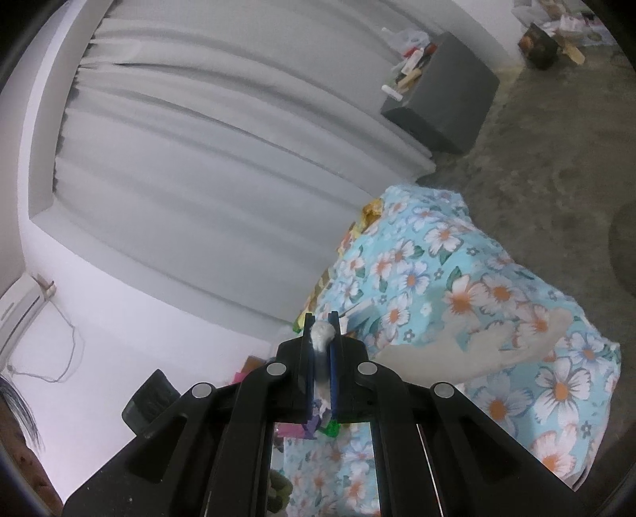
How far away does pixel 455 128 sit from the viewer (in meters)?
0.870

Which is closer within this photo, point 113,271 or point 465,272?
point 465,272

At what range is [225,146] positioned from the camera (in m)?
1.001

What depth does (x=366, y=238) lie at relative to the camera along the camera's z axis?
18.74 inches

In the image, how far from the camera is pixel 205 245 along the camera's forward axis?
1.230 metres

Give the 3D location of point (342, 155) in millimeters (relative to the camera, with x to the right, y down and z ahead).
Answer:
(83, -488, 1061)

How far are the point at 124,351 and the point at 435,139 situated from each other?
2128 mm

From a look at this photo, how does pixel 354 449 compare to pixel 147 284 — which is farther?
pixel 147 284

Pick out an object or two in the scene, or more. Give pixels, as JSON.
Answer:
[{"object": "white tissue", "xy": [322, 333]}]

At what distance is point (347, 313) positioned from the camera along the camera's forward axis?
0.428 metres

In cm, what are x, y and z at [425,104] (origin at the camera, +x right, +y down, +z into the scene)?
(42.3, -65.8, 81.3)

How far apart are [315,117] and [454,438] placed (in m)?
1.183

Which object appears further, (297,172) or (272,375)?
(297,172)

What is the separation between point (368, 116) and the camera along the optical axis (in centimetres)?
98.5

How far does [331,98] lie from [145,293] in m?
1.474

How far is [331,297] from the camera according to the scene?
523 millimetres

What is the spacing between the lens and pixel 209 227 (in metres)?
1.185

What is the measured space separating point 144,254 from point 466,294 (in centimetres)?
158.8
